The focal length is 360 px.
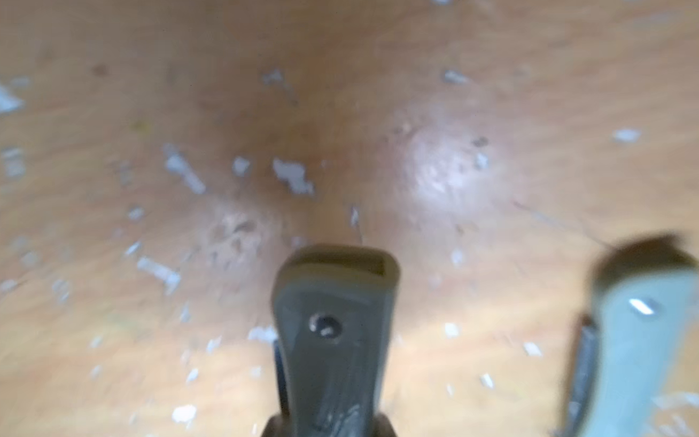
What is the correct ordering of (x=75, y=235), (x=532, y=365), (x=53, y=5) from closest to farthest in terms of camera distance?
(x=53, y=5)
(x=75, y=235)
(x=532, y=365)

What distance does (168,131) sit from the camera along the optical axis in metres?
0.073

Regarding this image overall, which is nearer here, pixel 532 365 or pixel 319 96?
pixel 319 96

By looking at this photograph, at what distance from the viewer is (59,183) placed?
0.077 m

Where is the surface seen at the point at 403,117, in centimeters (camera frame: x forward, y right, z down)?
(7.7, 1.1, -2.0)

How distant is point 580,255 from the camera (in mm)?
100

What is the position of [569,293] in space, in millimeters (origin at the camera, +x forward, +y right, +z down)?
(106, 61, 20)

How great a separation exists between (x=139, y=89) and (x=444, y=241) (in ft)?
0.250

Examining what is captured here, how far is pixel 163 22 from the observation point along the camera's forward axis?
0.208ft

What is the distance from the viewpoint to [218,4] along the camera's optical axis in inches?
2.48

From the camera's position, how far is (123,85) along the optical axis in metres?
0.068

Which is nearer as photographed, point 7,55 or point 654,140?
point 7,55

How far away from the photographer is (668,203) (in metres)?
0.094

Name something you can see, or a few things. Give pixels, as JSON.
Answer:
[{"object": "knife", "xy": [331, 348]}]

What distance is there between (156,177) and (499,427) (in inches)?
5.57

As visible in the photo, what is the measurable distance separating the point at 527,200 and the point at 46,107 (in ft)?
0.353

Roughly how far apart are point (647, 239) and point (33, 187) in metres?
0.150

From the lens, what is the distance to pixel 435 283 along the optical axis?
0.100 m
